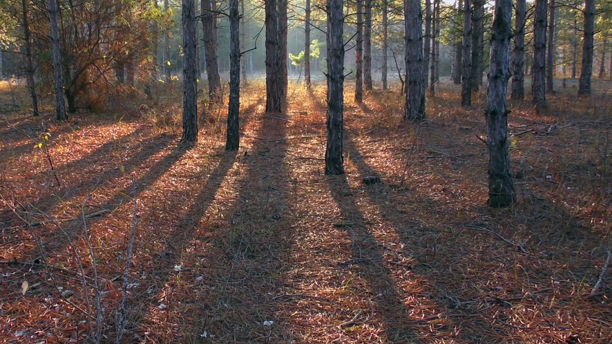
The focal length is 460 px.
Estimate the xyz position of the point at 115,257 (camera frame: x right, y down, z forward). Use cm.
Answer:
(-180, 80, 415)

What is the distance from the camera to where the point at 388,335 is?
3.26 metres

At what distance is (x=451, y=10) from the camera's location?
24720 mm

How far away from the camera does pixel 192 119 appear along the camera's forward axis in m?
10.3

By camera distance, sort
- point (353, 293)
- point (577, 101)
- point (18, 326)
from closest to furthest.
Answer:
point (18, 326) → point (353, 293) → point (577, 101)

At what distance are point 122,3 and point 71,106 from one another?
11.9 feet

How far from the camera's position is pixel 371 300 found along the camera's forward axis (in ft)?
12.3

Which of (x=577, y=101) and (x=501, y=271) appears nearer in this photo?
(x=501, y=271)

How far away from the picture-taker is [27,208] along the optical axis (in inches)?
203

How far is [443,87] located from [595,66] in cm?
6751

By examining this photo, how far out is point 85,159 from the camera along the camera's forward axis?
26.5 feet

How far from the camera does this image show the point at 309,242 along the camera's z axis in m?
4.92

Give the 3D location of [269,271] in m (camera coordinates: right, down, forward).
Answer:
(-0.35, 0.92, 4.24)

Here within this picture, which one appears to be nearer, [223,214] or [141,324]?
[141,324]

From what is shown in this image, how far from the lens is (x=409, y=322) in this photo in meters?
3.45

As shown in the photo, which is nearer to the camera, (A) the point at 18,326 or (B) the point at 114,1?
(A) the point at 18,326

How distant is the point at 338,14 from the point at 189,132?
4760 millimetres

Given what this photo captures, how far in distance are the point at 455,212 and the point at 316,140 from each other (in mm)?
5571

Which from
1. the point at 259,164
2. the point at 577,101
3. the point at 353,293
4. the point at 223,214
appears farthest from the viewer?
the point at 577,101

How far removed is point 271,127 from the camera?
1280 cm

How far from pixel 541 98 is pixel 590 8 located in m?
5.17

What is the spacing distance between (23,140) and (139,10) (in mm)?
6935

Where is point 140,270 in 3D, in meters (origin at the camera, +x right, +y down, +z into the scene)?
(-1.51, 0.89, 4.02)
